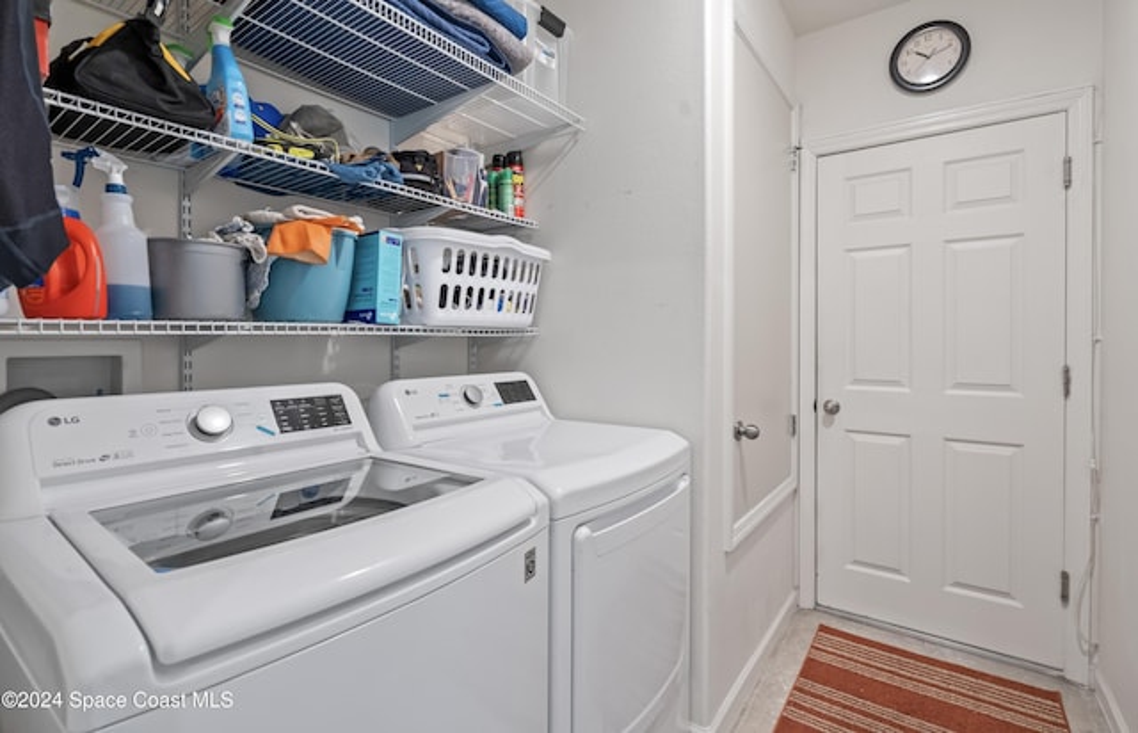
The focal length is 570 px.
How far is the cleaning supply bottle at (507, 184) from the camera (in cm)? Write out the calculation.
Edges: (505, 160), (505, 214)
Real size: about 18.3 cm
Size in pixels = 214 - 160 = 54 px
Depth = focal length * real size / size in pixels = 570 * 18.3 / 54 = 193.2 cm
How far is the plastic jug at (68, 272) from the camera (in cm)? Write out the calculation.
Edges: (63, 186), (63, 319)
Real size: about 22.2 cm
Size in pixels = 319 - 186 = 133 px
Depth = focal length * real size / size in pixels = 570 * 22.2 / 133 = 95.1 cm
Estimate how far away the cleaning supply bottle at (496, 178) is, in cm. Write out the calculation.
Edges: (497, 153), (493, 209)
Real size: about 19.2 cm
Size in pixels = sqrt((497 - 493)^2 + (209 - 153)^2) = 56 px
Depth = focal length * real size / size in pixels = 570 * 19.2 / 56 = 195.4 cm
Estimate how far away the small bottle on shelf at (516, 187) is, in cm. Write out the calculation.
Edges: (513, 150), (520, 218)
Real size: about 23.3 cm
Size in pixels = sqrt((520 - 513)^2 + (218 - 150)^2) = 68 px
Depth = focal length * real size / size in pixels = 570 * 23.3 / 68 = 195.3 cm
